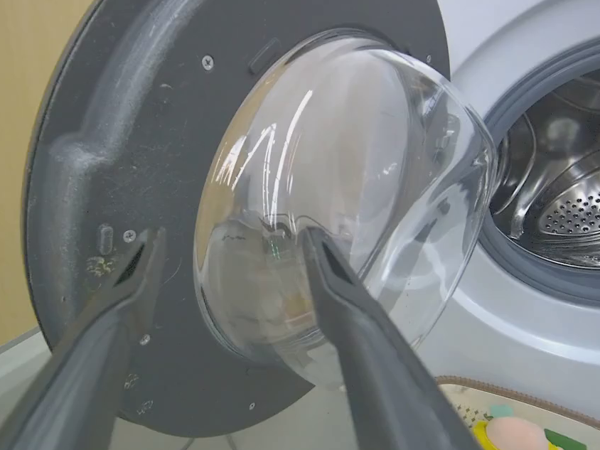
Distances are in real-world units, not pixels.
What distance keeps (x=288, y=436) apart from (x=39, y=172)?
0.66 meters

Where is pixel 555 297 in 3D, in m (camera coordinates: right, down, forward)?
(0.359, 0.103, 0.545)

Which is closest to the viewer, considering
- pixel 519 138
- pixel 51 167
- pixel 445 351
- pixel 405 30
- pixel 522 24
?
pixel 51 167

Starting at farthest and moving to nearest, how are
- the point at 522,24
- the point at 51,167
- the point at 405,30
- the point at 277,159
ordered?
the point at 522,24
the point at 405,30
the point at 277,159
the point at 51,167

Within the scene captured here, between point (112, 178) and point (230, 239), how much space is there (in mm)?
82

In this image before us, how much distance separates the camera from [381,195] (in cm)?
25.0

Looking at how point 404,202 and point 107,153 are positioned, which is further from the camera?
point 404,202

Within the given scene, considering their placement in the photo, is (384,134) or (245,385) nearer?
(384,134)

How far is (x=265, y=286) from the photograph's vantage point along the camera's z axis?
8.83 inches

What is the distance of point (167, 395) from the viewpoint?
0.25 meters

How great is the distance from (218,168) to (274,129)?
0.04m

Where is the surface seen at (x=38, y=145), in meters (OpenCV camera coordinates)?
(-0.134, -0.041, 0.159)

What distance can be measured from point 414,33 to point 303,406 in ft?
2.17

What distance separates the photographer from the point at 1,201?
1.775ft

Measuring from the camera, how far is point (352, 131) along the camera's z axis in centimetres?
23.5

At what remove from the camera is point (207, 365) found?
0.892 ft

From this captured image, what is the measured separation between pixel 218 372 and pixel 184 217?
0.15m

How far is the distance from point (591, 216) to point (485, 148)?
0.69m

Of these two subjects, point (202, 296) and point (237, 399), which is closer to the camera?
point (202, 296)

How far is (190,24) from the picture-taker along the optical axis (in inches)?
6.95

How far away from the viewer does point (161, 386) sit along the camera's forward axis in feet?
0.81

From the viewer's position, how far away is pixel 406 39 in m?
0.32

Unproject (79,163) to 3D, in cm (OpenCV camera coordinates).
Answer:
(-11.3, -3.1, 16.2)
